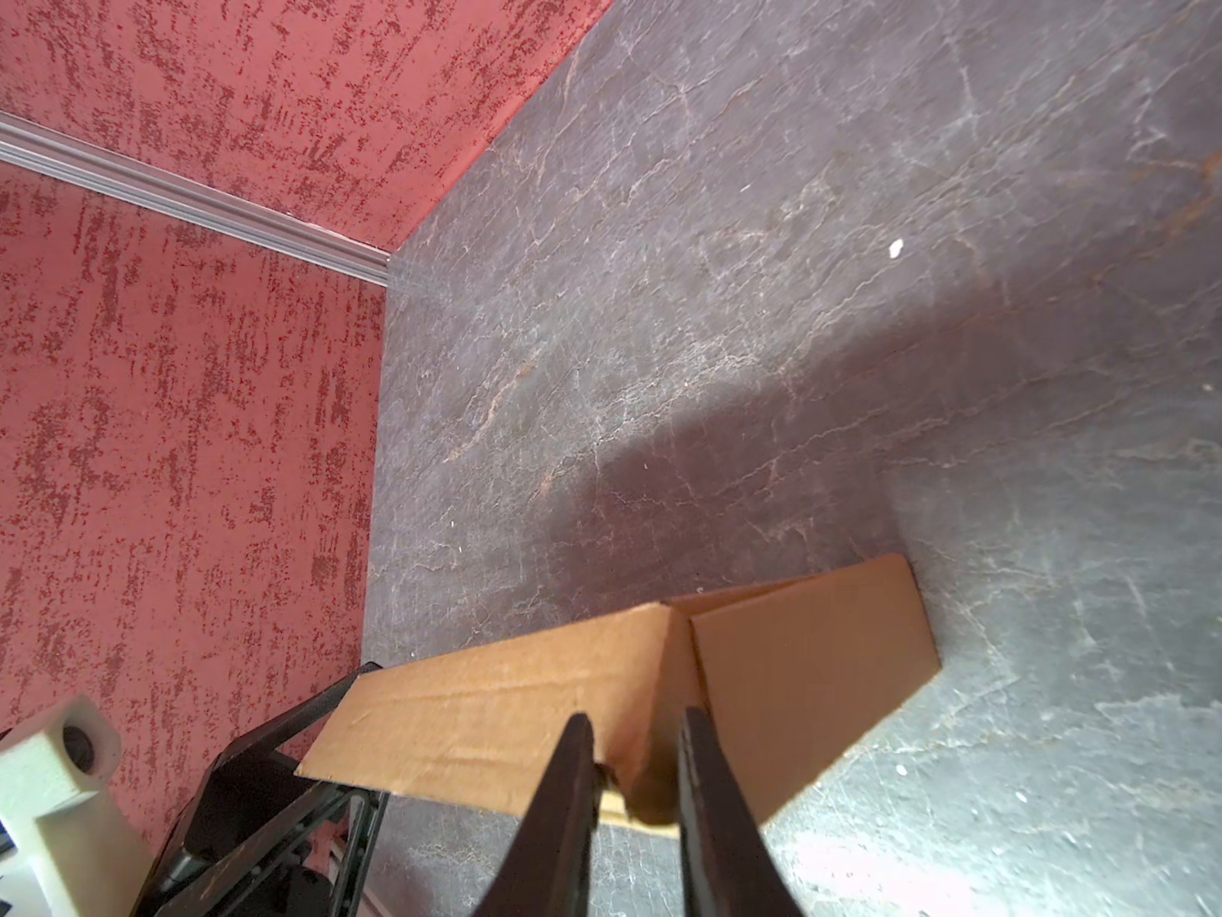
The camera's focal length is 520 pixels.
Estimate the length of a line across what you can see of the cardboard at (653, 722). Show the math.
Physical span ≈ 21.1 cm
Edge pixels: (345, 783), (939, 666)
Apparent span = sqrt((939 - 345)^2 + (783 - 666)^2) = 605 px
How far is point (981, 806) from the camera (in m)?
0.18
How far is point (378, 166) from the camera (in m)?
0.61
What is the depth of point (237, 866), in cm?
17.9
